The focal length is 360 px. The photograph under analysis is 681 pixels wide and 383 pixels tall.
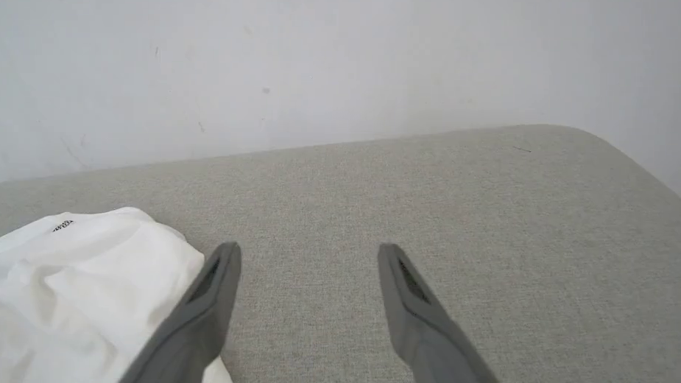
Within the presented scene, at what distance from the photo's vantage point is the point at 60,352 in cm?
23.3

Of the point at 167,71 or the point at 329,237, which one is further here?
the point at 167,71

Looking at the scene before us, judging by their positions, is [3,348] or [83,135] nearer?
[3,348]

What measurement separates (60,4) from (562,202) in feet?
2.23

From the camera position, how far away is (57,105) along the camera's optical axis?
1.904ft

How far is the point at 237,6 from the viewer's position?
0.50 meters

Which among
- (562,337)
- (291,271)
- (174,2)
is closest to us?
(562,337)

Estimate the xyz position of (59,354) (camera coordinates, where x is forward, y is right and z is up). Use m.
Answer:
(0.232, -0.199, -0.115)

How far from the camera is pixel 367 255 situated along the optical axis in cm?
29.3

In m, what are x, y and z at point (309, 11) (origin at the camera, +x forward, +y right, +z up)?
(0.508, -0.043, 0.249)

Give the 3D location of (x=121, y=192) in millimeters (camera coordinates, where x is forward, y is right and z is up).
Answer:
(413, -262, -1)

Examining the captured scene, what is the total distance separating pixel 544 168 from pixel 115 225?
43.3 cm

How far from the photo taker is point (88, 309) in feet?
0.86

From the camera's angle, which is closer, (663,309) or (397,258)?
(397,258)

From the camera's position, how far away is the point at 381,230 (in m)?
0.32

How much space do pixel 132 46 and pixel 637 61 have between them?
2.476ft

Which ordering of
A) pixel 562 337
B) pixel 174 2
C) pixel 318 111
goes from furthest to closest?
pixel 318 111
pixel 174 2
pixel 562 337

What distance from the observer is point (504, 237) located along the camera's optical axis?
0.30 meters

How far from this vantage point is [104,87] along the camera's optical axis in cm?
56.3

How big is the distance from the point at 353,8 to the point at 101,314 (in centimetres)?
47.0

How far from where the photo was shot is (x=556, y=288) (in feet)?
0.85

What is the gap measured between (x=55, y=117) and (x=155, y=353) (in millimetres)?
720

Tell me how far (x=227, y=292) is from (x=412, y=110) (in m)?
0.55
